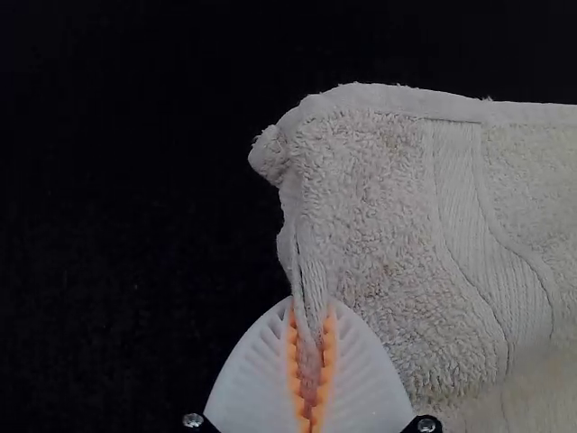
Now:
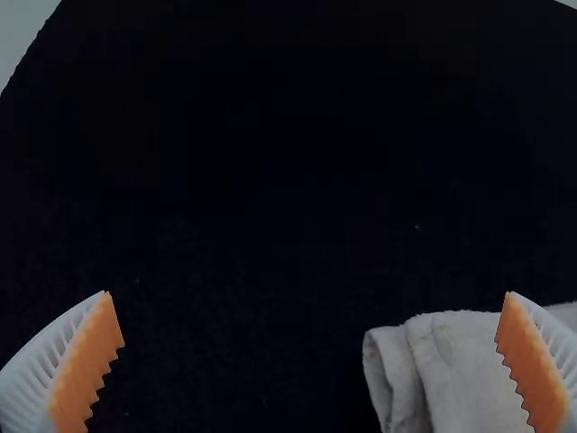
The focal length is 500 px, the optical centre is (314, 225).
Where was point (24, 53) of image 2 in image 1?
out of view
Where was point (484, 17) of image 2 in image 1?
out of view
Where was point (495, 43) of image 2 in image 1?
out of view
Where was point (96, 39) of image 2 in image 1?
out of view
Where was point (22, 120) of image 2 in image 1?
out of view
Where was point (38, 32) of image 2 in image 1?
out of view
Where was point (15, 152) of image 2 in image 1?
out of view
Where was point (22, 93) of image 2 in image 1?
out of view
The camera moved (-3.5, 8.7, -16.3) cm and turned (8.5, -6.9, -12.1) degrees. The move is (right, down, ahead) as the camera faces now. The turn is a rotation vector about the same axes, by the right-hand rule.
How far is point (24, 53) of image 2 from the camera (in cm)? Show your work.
Same point in image 1: out of view, so can't triangulate
Estimated depth ≈ 36.2 cm
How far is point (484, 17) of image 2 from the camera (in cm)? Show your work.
Same point in image 1: out of view, so can't triangulate
Estimated depth ≈ 56.5 cm
